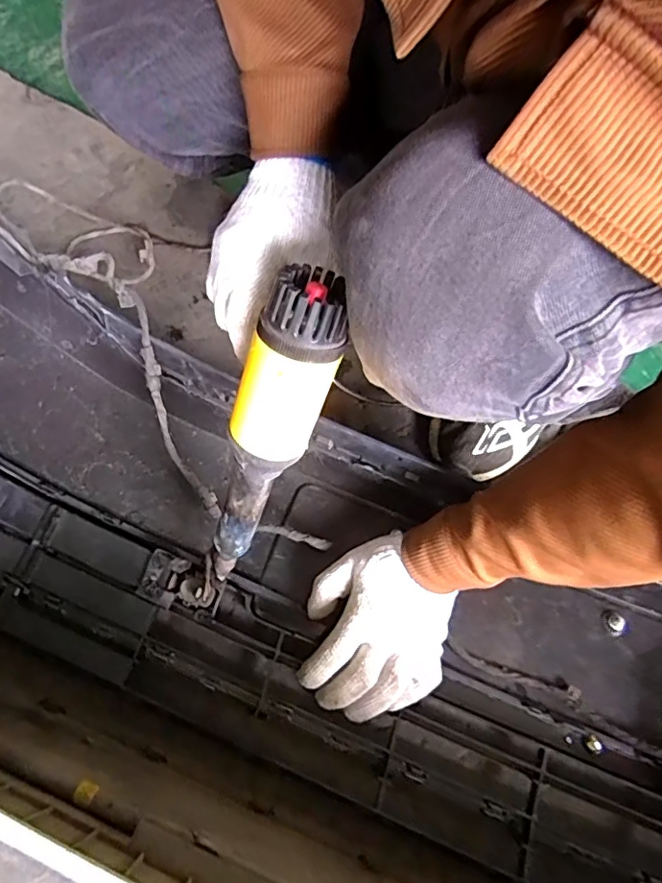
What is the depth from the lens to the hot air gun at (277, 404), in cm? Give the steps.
Edges: (332, 271), (209, 578)
Actual size across the view ≈ 24.7 cm
Size in pixels = sqrt((332 - 209)^2 + (578 - 271)^2) = 331 px
Focal length ≈ 540 px
Distance = focal length * actual size / size in pixels = 540 * 24.7 / 331 = 40.3 cm
